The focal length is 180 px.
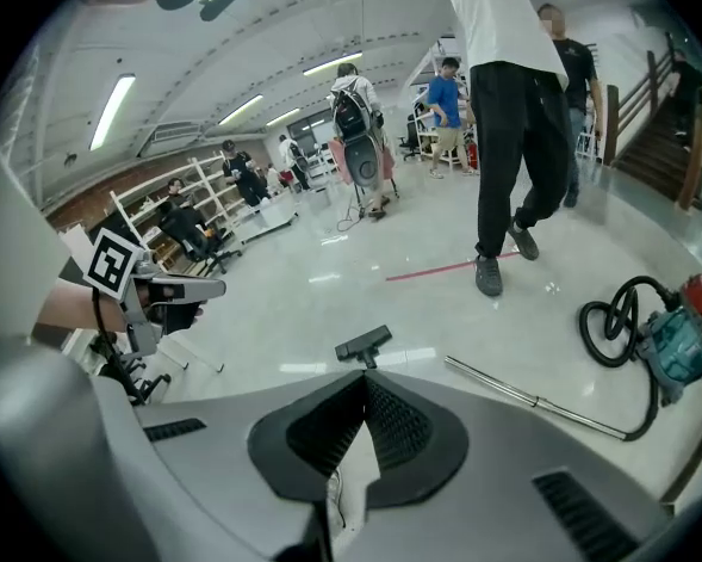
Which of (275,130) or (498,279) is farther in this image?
(275,130)

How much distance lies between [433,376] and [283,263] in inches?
61.01

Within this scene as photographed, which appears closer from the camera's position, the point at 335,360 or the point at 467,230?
the point at 335,360

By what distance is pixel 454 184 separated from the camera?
74.92 inches

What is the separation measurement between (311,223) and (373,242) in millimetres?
1211

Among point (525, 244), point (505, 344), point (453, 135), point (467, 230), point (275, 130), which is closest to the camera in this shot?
point (505, 344)

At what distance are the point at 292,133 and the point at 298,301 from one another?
20.978 ft

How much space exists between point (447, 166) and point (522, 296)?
312.7 cm

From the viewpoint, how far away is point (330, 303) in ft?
3.41

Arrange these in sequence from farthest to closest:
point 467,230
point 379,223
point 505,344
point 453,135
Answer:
point 453,135
point 379,223
point 467,230
point 505,344

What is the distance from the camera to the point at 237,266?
2115 mm

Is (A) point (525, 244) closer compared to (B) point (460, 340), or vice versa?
(B) point (460, 340)

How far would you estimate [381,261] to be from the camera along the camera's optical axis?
117.2cm

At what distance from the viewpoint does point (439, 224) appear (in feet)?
4.24

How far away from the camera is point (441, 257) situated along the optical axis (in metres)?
1.01

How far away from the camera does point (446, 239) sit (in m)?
1.13

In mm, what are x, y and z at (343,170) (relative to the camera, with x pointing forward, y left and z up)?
(1999, 104, 1348)

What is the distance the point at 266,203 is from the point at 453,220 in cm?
240.7

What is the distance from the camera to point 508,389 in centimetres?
40.2

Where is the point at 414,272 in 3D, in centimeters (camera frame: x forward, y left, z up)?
(99.6, -36.3, 4.9)

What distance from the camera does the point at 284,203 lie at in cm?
254.3

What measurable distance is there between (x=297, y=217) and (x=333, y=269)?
1.89 metres

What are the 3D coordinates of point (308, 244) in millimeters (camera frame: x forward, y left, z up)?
(1806, 440, 376)
